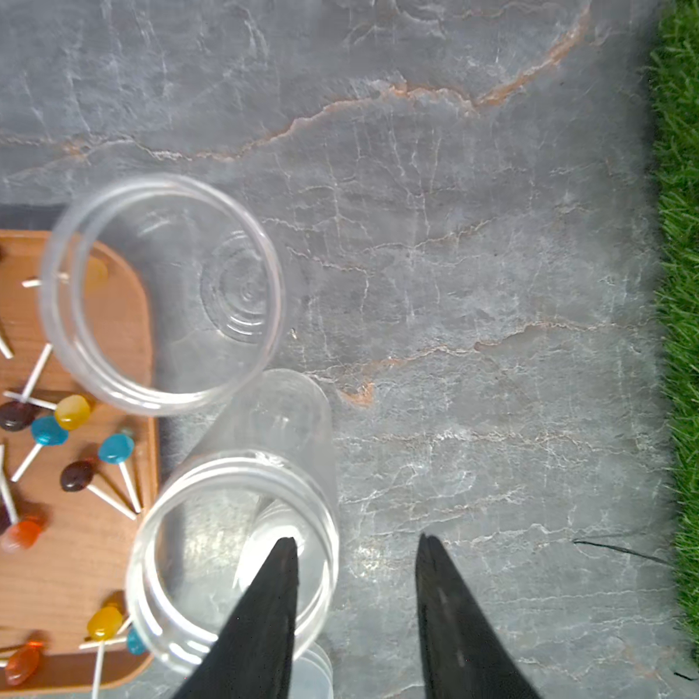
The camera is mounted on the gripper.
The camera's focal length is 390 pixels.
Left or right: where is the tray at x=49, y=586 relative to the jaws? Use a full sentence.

From the hand's current position, the tray at x=49, y=586 is to the left.

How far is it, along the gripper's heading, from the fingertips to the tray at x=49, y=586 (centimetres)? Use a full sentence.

Along where the gripper points, the separation between its tips and the tray at x=49, y=586 is 6.9 cm.

